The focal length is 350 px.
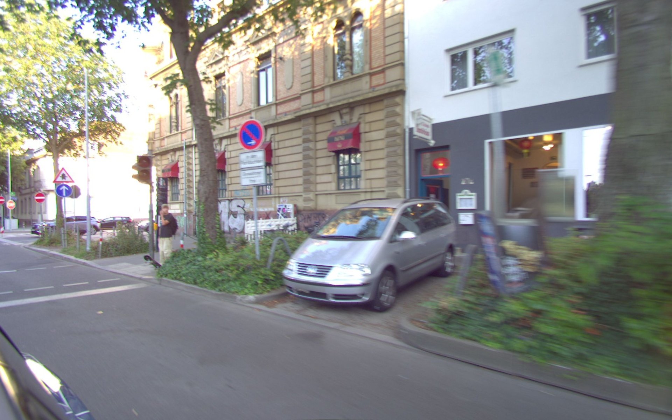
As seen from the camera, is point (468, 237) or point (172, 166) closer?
point (468, 237)

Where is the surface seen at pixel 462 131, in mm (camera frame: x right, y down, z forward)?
(3814, -2192, 10112)

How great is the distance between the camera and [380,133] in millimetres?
11773

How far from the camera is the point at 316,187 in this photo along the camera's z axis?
535 inches

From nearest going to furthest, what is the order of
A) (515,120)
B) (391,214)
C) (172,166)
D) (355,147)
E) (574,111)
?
1. (391,214)
2. (574,111)
3. (515,120)
4. (355,147)
5. (172,166)

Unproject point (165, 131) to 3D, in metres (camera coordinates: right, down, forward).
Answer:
(-10.16, -4.60, 21.47)

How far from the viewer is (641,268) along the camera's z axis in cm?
305

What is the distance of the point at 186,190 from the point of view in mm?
19675

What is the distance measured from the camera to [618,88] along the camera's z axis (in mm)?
3385

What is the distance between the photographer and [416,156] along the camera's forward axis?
11.2 metres

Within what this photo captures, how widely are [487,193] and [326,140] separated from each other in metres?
6.19

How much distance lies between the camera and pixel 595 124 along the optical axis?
8.19 m

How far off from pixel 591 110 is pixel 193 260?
9800mm

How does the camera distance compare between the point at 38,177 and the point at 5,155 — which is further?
the point at 38,177

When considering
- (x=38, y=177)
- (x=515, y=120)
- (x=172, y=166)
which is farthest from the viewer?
(x=38, y=177)

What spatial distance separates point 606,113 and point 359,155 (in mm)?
6928

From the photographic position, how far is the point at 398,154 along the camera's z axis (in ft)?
36.8

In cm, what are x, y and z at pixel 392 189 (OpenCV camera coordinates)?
(199, -62, 1129)

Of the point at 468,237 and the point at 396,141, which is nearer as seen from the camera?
the point at 468,237

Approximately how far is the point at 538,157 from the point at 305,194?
9270 mm

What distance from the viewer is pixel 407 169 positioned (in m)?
11.1

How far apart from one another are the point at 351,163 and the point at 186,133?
11769 mm

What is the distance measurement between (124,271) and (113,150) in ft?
139
